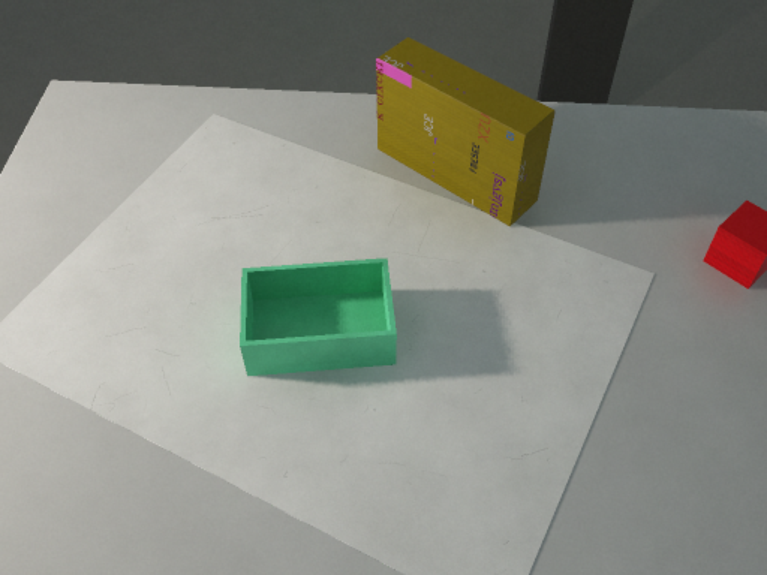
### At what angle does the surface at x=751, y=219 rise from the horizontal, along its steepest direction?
0°

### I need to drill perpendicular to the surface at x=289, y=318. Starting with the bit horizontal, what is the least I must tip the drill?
90°

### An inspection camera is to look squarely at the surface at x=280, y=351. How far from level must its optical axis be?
1°

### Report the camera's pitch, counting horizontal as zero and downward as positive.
51°

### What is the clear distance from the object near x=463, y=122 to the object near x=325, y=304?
11.3 centimetres

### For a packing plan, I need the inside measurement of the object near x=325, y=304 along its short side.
6.1 centimetres

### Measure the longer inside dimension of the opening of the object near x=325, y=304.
9.7 centimetres

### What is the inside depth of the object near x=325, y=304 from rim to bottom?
3.3 centimetres

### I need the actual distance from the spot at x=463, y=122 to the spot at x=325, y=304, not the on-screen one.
17.4 centimetres

